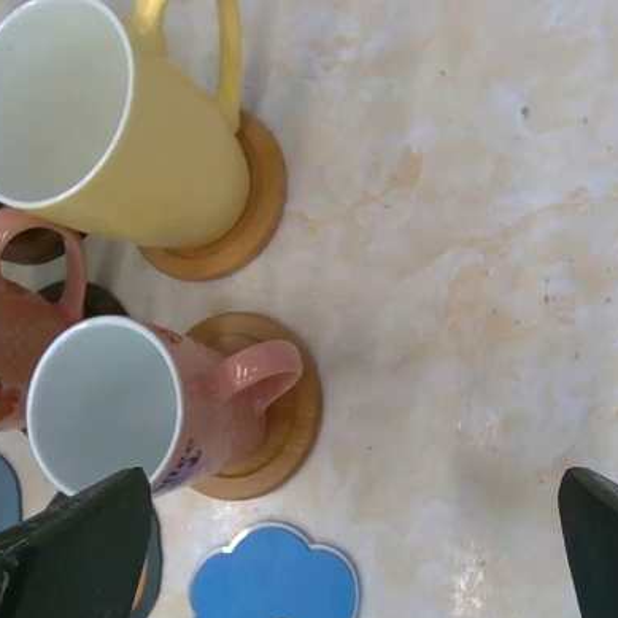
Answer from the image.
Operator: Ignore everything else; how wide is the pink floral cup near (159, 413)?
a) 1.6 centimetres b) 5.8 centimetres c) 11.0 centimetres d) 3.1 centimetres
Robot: b
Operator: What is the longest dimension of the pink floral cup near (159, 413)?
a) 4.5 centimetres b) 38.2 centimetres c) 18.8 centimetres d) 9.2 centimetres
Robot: d
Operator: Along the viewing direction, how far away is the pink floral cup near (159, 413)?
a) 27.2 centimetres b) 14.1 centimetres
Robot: a
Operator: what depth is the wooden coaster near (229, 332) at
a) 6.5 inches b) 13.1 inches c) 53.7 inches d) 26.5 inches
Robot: b
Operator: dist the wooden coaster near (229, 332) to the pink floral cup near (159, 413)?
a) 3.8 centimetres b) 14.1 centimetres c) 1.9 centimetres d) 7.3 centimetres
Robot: d
